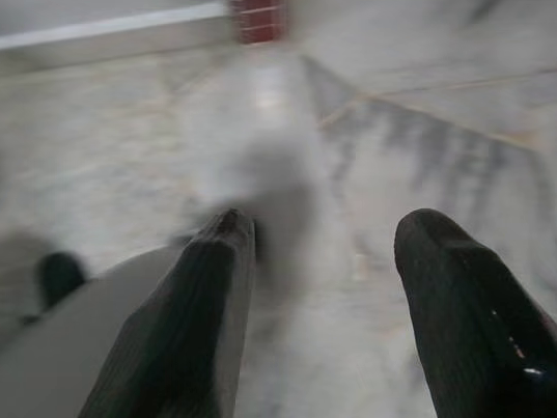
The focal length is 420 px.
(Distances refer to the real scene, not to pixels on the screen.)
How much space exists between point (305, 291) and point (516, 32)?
0.602m

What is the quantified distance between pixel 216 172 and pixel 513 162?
46.7 centimetres

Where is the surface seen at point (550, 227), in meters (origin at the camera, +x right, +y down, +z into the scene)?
(0.426, 0.029, 0.641)

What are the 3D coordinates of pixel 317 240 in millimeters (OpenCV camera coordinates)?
(60, 47, 636)

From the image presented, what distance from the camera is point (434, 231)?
0.084 meters

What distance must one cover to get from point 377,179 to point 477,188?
15.8cm

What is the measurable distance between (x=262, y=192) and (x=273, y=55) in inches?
8.40

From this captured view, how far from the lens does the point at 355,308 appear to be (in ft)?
2.061

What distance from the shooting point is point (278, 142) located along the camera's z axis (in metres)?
0.643

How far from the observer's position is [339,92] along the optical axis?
2.112 ft

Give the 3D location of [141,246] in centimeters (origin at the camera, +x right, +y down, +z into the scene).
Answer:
(-20.8, 5.7, 64.2)

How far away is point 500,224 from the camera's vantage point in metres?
0.637

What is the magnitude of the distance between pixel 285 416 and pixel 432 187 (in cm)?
41.0

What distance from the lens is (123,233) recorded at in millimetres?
643

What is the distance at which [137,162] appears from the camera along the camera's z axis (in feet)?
2.121

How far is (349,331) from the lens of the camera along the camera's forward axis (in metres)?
0.626

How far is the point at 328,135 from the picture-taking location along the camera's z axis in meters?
0.642

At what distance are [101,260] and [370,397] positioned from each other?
45.4 centimetres
